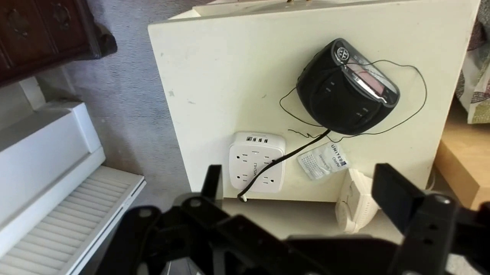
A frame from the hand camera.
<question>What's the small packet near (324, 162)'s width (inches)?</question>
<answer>~3.1 inches</answer>
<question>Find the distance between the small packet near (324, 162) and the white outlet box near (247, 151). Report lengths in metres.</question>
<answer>~0.146 metres</answer>
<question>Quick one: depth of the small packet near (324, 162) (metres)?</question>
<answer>~0.511 metres</answer>
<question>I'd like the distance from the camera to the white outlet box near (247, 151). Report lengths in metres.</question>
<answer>~0.483 metres</answer>
